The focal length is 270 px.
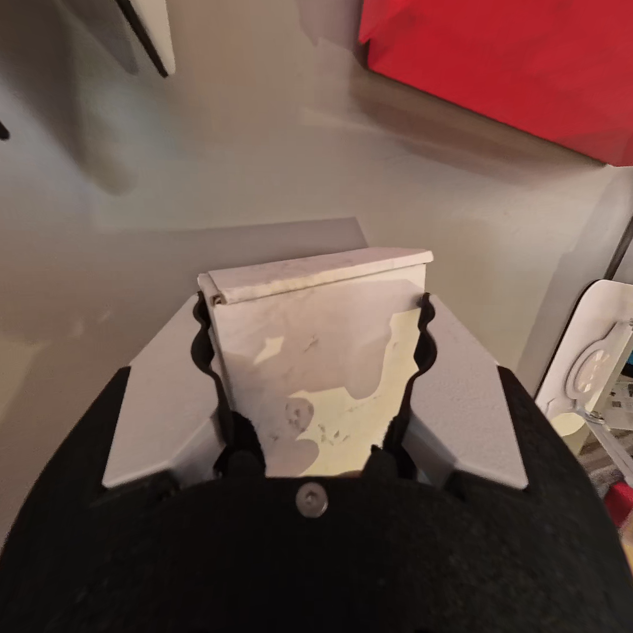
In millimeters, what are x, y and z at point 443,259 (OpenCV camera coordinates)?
(98, -44, 205)

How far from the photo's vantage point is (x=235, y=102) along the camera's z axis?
125 millimetres

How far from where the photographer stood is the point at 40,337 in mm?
126

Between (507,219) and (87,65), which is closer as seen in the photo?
(87,65)

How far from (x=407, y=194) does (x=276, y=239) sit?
0.09 metres

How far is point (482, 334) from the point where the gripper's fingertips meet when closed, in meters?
0.19

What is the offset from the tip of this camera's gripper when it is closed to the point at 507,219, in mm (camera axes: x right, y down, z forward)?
(157, -64, 65)

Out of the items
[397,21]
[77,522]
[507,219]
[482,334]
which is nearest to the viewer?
[77,522]

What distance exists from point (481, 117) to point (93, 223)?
23.6 centimetres

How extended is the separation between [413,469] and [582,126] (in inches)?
8.98

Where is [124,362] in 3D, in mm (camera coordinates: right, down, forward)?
(-103, 25, 143)

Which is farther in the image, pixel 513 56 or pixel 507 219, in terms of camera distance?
pixel 507 219

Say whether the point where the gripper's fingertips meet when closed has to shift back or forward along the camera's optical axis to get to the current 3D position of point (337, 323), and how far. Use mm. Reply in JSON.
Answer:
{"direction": "back", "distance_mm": 29}

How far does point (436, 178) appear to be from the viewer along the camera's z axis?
179 millimetres

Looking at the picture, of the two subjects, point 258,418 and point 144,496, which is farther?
point 258,418

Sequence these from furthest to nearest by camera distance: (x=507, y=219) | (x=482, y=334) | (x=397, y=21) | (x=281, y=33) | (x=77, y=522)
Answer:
1. (x=482, y=334)
2. (x=507, y=219)
3. (x=281, y=33)
4. (x=397, y=21)
5. (x=77, y=522)

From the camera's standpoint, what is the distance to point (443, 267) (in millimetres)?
207

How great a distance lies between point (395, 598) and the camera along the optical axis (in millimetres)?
39

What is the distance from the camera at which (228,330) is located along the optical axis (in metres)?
0.10

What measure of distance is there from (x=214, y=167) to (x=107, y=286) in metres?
0.08

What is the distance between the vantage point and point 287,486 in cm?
5.1

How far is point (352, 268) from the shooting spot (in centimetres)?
11.7

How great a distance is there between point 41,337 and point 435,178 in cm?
24.0

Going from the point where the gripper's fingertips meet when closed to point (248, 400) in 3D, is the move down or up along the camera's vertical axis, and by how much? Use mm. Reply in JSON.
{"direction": "down", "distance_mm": 53}

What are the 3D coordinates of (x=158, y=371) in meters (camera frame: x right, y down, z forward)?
(-0.049, 0.017, 0.082)

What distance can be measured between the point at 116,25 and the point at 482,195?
22.5 centimetres

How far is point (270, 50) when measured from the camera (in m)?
0.12
